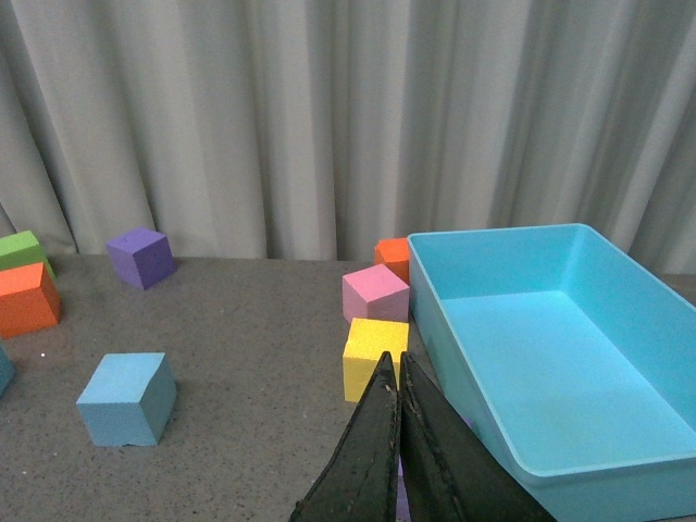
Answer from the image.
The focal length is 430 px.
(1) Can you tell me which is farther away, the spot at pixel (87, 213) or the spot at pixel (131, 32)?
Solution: The spot at pixel (87, 213) is farther.
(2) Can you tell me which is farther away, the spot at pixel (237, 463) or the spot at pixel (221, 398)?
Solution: The spot at pixel (221, 398) is farther.
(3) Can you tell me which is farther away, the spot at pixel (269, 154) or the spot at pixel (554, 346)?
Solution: The spot at pixel (269, 154) is farther.
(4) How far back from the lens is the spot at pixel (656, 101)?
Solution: Depth: 56.4cm.
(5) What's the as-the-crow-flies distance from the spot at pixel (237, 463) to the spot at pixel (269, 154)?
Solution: Around 41.2cm.
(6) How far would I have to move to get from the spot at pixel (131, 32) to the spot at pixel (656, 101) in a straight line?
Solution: That's roughly 67.9cm.
